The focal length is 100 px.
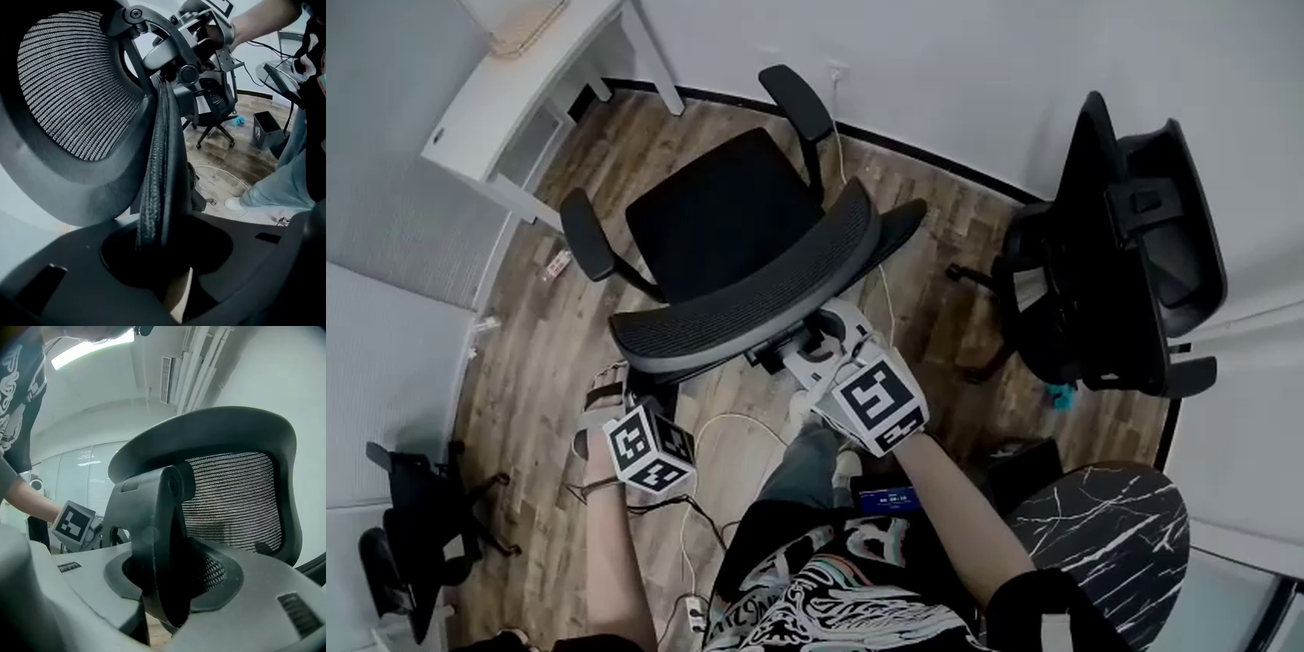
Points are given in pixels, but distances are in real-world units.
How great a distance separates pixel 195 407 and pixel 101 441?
2.04 meters

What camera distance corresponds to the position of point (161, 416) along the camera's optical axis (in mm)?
1928

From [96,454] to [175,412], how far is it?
2056 millimetres

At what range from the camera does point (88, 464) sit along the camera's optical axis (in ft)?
5.86

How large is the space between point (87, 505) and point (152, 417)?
7.570ft

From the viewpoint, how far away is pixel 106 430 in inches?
74.00

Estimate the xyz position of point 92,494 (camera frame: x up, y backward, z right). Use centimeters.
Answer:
(-10.8, -171.5, -138.8)

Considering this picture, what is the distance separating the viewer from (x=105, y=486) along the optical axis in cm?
174.2

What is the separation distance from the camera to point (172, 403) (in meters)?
1.46

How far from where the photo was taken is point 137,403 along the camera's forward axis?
194.5 cm

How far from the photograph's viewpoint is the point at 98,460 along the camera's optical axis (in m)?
1.80

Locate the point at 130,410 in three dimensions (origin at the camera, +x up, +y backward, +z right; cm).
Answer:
(189.7, -193.2, -83.9)

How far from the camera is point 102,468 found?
5.846 feet

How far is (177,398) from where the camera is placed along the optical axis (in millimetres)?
1316

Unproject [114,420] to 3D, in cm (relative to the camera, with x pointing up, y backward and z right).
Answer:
(159.6, -190.5, -119.6)
